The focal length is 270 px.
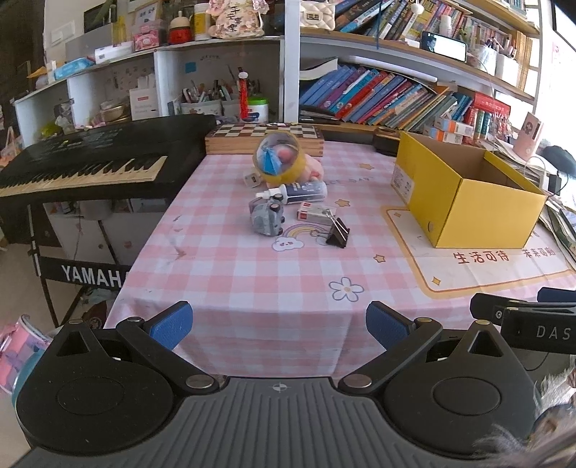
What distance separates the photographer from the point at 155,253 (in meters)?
0.336

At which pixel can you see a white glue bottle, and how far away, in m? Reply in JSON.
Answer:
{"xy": [299, 190], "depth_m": 0.420}

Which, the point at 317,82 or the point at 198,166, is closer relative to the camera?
the point at 198,166

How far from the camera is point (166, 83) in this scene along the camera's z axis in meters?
0.729

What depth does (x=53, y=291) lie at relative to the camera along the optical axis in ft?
3.695

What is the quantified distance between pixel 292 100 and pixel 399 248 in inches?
20.56

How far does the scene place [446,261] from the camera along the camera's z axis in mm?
330

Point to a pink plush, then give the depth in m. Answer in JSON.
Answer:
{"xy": [315, 169], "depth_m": 0.456}

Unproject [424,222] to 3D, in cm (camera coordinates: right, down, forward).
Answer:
(23.4, -2.7, 38.4)

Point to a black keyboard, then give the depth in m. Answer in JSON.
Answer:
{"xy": [83, 166], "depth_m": 0.571}

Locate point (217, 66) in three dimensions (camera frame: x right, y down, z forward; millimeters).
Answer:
(-224, -648, 839)

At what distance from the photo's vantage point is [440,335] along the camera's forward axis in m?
0.077

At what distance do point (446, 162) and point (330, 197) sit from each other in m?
0.282

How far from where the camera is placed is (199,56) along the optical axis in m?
0.818

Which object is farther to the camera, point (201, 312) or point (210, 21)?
point (210, 21)

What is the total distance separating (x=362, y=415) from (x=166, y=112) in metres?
0.937

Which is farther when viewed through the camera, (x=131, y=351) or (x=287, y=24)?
(x=287, y=24)

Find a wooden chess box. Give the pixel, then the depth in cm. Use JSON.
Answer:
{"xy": [231, 145], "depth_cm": 61.0}

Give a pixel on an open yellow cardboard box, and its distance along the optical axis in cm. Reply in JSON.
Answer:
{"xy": [468, 194], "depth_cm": 29.5}

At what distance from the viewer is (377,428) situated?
1.68 inches

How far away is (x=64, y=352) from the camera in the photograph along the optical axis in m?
0.062

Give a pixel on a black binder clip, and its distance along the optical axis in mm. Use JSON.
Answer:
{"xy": [337, 234], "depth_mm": 352}

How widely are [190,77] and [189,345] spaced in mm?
963
